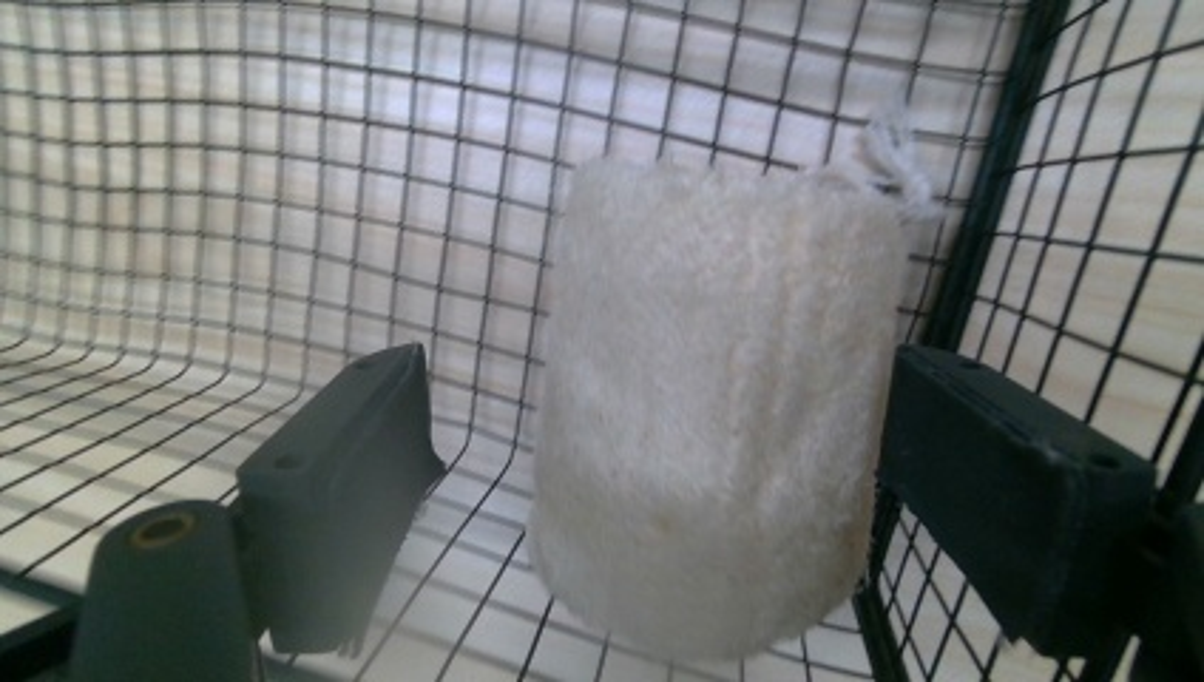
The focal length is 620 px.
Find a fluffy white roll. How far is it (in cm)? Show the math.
Position in the image: (719, 413)
Opposite edges: (545, 361), (887, 393)
Size in pixels = sqrt((887 - 545)**2 + (393 - 361)**2) = 343 px
Real size ~ 4.9 cm
Distance from the camera = focal length * real size / size in pixels = 620 * 4.9 / 343 = 8.9 cm
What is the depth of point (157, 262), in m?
0.187
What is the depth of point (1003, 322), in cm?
13.8
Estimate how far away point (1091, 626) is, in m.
0.061
